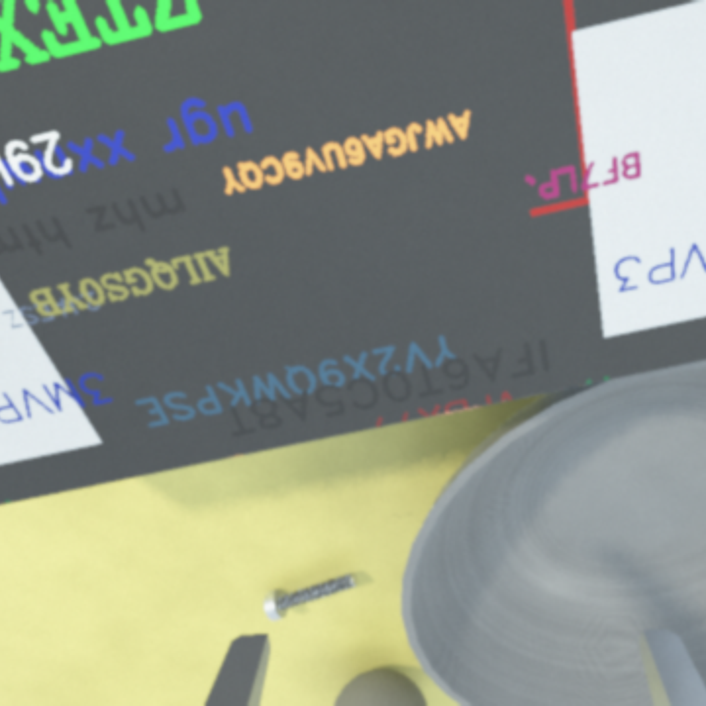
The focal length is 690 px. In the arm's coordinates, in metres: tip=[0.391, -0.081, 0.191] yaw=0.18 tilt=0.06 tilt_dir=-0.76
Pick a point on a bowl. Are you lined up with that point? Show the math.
Bowl: pixel (695, 534)
Where the gripper would land: (431, 326)
Offset right in the picture ≈ 0.102 m
Offset up in the picture ≈ -0.093 m
Picture right, in the arm's axes = (cos(yaw), sin(yaw)) = (cos(0.18), sin(0.18)) = (0.984, 0.179)
Picture up, in the arm's axes = (-sin(yaw), cos(yaw)) = (-0.179, 0.984)
Move = offset right * picture right + offset up * picture up = 0.102 * (0.984, 0.179) + (-0.093) * (-0.179, 0.984) = (0.117, -0.073) m
New position = tip + move = (0.391, -0.081) + (0.117, -0.073) = (0.508, -0.154) m
Distance to move = sqrt(0.117^2 + (-0.073)^2) = 0.138 m
Lined up (within 0.02 m)? 0.138 >= 0.02, so no
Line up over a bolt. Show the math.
Bolt: pixel (301, 595)
Where the gripper would land: (431, 326)
Offset right in the picture ≈ -0.052 m
Offset up in the picture ≈ -0.116 m
Picture right, in the arm's axes = (cos(yaw), sin(yaw)) = (cos(0.18), sin(0.18)) = (0.984, 0.179)
Picture up, in the arm's axes = (-sin(yaw), cos(yaw)) = (-0.179, 0.984)
Move = offset right * picture right + offset up * picture up = -0.052 * (0.984, 0.179) + (-0.116) * (-0.179, 0.984) = (-0.030, -0.123) m
New position = tip + move = (0.391, -0.081) + (-0.030, -0.123) = (0.361, -0.204) m
Distance to move = sqrt((-0.030)^2 + (-0.123)^2) = 0.127 m
Already lined up (within 0.02 m)? 0.127 >= 0.02, so no
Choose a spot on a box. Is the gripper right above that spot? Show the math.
Box: pixel (240, 228)
Where the gripper would land: (431, 326)
Offset right in the picture ≈ -0.035 m
Offset up in the picture ≈ 0.063 m
Picture right, in the arm's axes = (cos(yaw), sin(yaw)) = (cos(0.18), sin(0.18)) = (0.984, 0.179)
Picture up, in the arm's axes = (-sin(yaw), cos(yaw)) = (-0.179, 0.984)
Move = offset right * picture right + offset up * picture up = -0.035 * (0.984, 0.179) + 0.063 * (-0.179, 0.984) = (-0.046, 0.056) m
New position = tip + move = (0.391, -0.081) + (-0.046, 0.056) = (0.345, -0.025) m
Distance to move = sqrt((-0.046)^2 + 0.056^2) = 0.072 m
Lined up (within 0.02 m)? 0.072 >= 0.02, so no
